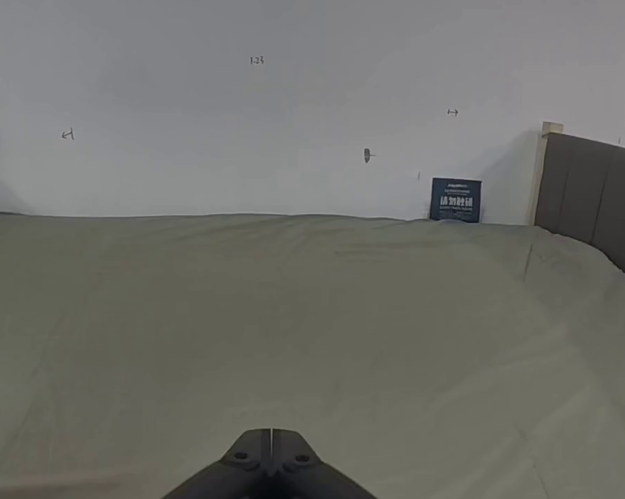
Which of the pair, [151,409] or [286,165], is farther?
[286,165]

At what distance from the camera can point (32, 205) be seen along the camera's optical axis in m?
1.177

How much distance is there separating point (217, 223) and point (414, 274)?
545 mm

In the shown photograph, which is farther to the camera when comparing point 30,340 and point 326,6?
point 326,6

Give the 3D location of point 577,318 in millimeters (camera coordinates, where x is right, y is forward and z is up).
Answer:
(466, 591, -116)

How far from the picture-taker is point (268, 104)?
44.15 inches

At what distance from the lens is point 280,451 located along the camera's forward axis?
0.092m

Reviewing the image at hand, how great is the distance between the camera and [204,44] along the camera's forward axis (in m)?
1.047

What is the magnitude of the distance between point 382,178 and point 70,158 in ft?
3.358

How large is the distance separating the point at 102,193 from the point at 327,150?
747 mm

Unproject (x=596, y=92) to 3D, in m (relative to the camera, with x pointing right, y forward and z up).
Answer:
(1.033, 1.129, 0.565)

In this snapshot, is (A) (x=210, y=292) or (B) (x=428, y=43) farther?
(B) (x=428, y=43)

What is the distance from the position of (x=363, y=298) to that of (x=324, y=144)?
64.2cm

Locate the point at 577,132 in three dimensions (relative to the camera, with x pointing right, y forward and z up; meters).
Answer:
(0.949, 1.179, 0.418)

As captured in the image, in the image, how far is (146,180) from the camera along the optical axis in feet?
3.857

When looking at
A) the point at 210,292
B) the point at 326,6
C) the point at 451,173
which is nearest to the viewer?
the point at 210,292

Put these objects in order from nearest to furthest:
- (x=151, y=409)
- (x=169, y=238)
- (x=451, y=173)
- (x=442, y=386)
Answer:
(x=151, y=409) → (x=442, y=386) → (x=169, y=238) → (x=451, y=173)

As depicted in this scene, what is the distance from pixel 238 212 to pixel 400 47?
0.715 metres

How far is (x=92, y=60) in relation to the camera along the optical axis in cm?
103.2

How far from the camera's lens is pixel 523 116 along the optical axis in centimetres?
115.9

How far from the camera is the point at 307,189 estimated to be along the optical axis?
1215 millimetres

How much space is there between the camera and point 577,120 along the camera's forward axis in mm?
1165

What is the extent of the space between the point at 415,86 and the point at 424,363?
0.906m
